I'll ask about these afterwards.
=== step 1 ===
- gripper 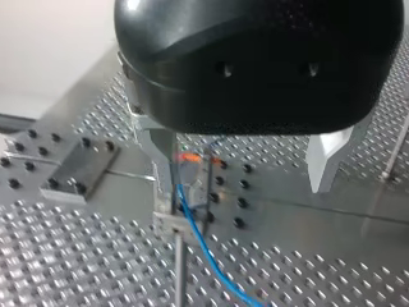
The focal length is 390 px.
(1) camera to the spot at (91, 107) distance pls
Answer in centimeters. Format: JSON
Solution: {"answer_cm": 56.1}
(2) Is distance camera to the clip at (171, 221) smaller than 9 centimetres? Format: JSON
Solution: {"answer": false}
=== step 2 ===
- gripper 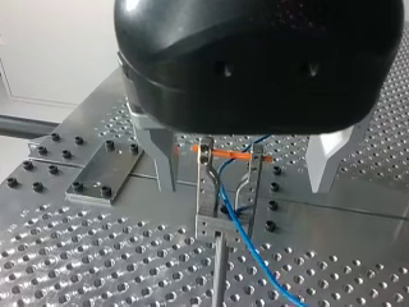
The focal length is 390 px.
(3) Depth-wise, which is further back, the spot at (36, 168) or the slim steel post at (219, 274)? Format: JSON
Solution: {"answer": "spot at (36, 168)"}
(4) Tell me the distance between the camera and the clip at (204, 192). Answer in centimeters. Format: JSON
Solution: {"answer_cm": 20.6}
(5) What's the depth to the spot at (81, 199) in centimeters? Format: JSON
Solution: {"answer_cm": 39.7}
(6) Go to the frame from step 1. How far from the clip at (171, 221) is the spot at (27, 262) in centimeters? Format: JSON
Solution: {"answer_cm": 18.5}
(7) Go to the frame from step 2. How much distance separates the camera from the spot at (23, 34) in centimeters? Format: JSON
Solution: {"answer_cm": 173.2}
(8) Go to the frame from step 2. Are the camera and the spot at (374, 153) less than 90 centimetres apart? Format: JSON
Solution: {"answer": true}
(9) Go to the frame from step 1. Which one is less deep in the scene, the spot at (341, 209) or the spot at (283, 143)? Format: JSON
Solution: {"answer": "spot at (341, 209)"}
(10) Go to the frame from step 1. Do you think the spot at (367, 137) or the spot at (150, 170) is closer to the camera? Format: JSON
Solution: {"answer": "spot at (150, 170)"}
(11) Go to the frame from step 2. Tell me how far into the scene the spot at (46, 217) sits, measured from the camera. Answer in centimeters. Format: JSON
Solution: {"answer_cm": 38.0}
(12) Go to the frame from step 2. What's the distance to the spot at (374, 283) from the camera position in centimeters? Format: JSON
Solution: {"answer_cm": 32.3}
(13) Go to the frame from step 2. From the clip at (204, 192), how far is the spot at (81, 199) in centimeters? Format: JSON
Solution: {"answer_cm": 23.0}
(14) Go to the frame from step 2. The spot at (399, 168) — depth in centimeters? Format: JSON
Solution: {"answer_cm": 45.6}
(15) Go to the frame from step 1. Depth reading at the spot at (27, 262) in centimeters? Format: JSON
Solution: {"answer_cm": 34.3}
